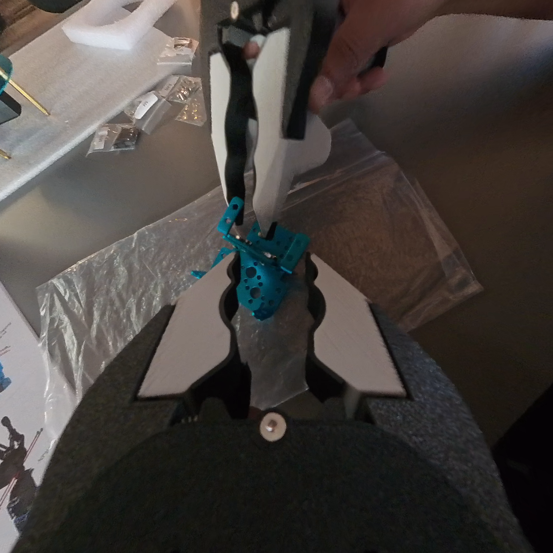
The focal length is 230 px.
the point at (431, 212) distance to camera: 16.6 centimeters.
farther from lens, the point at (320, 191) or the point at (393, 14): The point at (320, 191).
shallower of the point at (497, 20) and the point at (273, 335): The point at (273, 335).
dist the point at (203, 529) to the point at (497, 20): 39.3 centimeters.
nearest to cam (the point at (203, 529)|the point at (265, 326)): The point at (203, 529).
